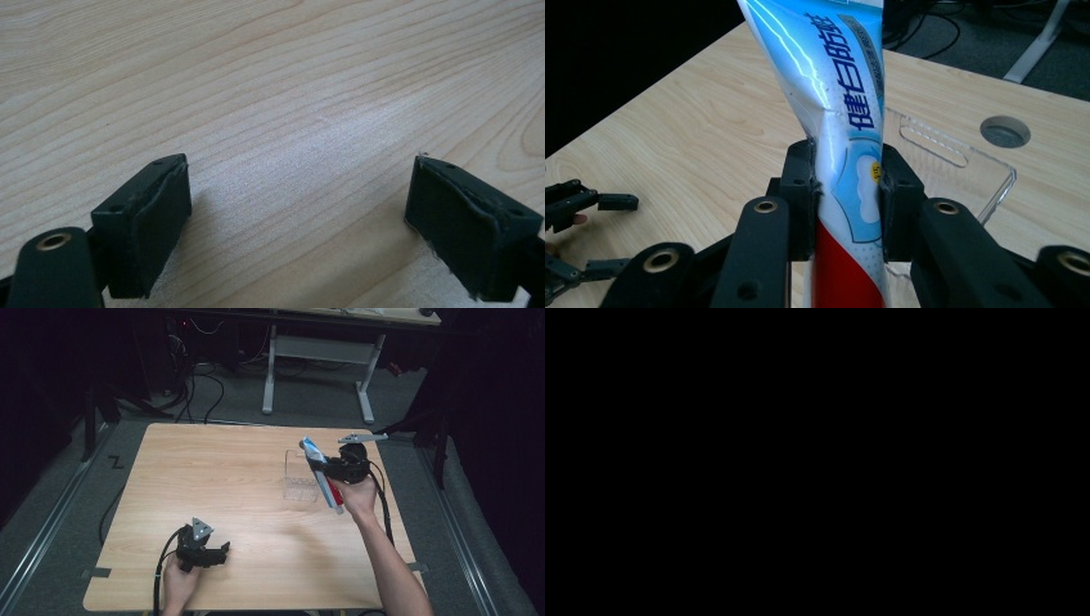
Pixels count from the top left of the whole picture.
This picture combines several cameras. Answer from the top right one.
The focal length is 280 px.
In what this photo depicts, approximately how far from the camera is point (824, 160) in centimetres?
8.4

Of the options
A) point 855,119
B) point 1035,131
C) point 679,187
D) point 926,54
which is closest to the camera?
point 855,119

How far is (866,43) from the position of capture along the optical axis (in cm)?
9.5

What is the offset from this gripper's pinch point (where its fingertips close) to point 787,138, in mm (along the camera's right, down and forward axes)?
(-48, -26, 261)

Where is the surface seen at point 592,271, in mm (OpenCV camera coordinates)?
(-215, 113, 266)

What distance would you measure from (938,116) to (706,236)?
310 millimetres

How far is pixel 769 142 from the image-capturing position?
1.230 feet

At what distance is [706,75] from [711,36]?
356 millimetres

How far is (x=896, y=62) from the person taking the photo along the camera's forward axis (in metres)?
0.43

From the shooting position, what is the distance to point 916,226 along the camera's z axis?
0.08 metres

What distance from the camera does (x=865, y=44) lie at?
0.10 m

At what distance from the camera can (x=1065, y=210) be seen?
25.1cm

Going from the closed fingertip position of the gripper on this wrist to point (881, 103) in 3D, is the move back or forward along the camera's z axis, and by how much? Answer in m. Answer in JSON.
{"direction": "back", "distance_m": 0.021}

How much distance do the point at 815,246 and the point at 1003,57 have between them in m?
1.54

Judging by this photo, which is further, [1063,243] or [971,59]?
[971,59]

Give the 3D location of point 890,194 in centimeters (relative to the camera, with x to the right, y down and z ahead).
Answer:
(2.0, 1.1, 7.7)

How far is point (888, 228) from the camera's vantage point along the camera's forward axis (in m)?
0.08

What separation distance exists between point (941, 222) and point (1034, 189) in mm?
271

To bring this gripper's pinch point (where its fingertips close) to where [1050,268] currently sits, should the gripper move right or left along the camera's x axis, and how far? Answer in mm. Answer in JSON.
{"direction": "right", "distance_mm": 39}

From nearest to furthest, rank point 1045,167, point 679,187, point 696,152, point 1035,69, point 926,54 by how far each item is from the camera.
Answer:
1. point 1045,167
2. point 679,187
3. point 696,152
4. point 1035,69
5. point 926,54

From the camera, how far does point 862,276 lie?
0.08 metres

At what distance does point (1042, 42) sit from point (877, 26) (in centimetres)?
157.1

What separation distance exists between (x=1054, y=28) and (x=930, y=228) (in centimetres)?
160.9

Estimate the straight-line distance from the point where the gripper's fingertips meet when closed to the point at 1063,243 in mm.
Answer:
246

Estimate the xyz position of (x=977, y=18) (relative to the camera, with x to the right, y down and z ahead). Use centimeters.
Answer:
(86.1, -72.7, 148.8)

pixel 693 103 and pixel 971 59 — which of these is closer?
pixel 693 103

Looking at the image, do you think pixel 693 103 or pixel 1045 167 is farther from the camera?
pixel 693 103
